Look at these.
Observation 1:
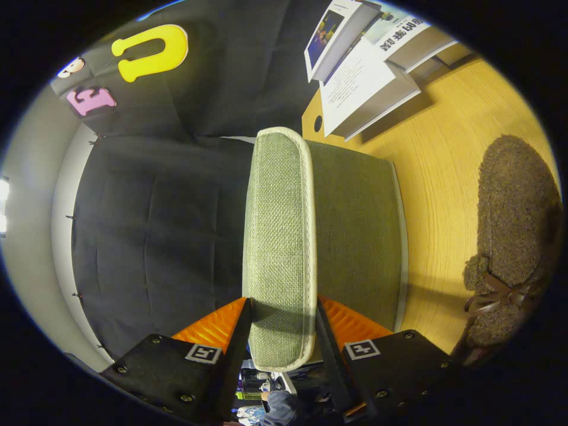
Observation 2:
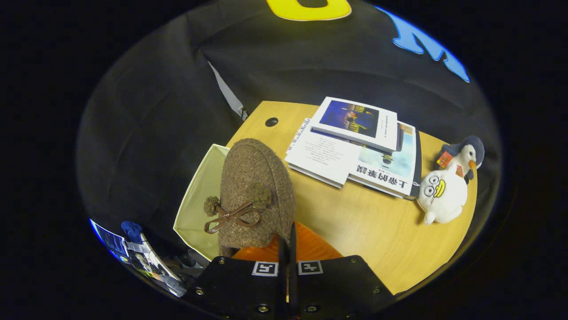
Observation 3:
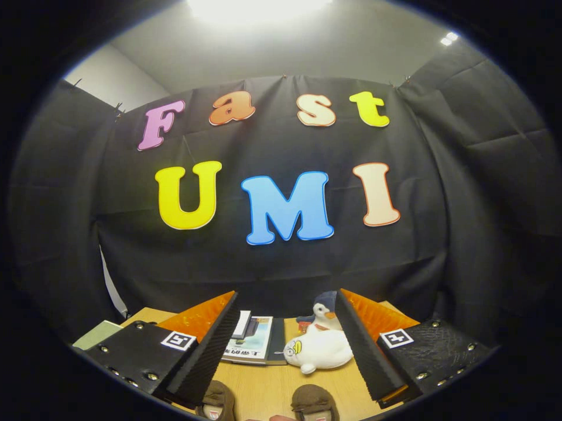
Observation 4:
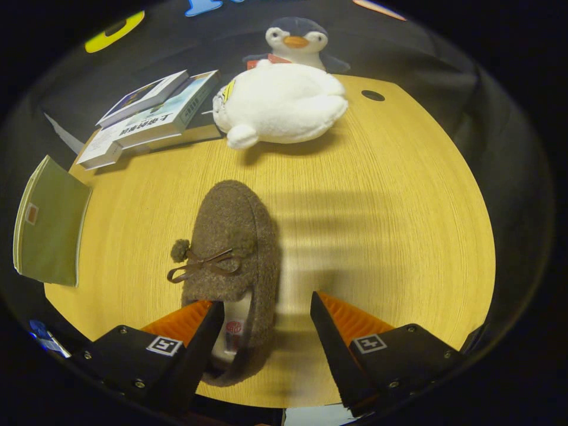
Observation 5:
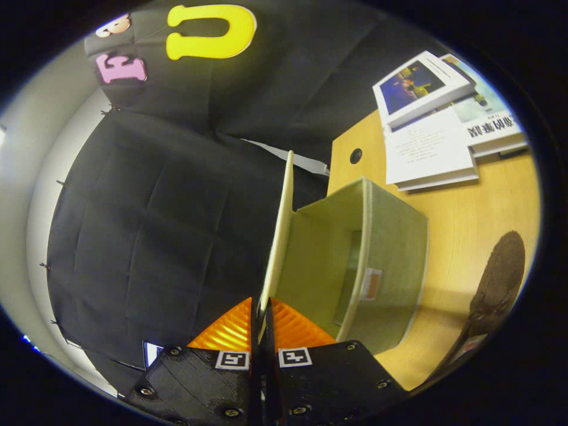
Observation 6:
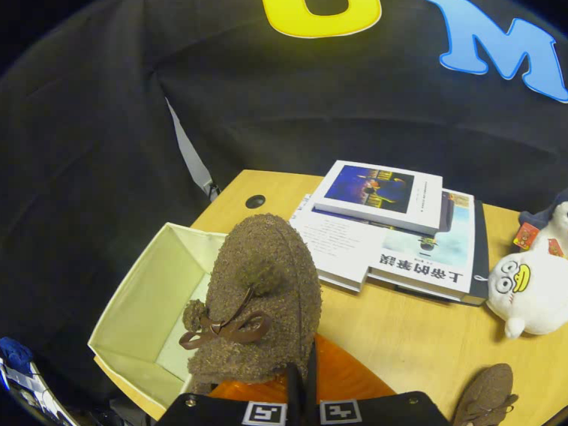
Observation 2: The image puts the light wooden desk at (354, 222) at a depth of 32.1 centimetres.
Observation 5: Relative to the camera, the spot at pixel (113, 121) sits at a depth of 70.8 centimetres.
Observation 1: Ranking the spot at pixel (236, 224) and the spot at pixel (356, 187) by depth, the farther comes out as the spot at pixel (236, 224).
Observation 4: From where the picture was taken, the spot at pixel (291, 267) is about 21.4 centimetres away.
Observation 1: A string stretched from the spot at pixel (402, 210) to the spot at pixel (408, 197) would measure 2.1 centimetres.
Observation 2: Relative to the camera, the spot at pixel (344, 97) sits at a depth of 51.1 centimetres.
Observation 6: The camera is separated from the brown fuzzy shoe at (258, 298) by 11.7 centimetres.
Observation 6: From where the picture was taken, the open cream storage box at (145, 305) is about 34.7 centimetres away.
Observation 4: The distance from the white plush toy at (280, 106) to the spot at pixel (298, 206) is 14.1 centimetres.
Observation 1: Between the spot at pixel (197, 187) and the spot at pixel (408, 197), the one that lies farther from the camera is the spot at pixel (197, 187).
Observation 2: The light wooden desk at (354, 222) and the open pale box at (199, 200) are 40.8 centimetres apart.
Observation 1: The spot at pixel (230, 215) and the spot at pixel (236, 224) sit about 6.0 centimetres from each other.
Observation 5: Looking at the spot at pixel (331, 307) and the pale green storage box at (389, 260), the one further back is the spot at pixel (331, 307).
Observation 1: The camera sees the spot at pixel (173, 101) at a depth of 59.9 centimetres.
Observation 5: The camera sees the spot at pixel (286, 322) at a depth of 9.8 centimetres.
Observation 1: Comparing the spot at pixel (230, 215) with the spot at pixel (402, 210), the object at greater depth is the spot at pixel (230, 215).
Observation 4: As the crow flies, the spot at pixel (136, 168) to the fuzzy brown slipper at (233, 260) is 32.4 centimetres.
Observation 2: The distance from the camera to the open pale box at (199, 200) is 32.1 centimetres.
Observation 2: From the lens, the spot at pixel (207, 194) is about 34.6 centimetres away.
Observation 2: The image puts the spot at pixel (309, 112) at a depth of 55.7 centimetres.
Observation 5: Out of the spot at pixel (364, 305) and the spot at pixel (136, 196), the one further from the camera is the spot at pixel (136, 196).
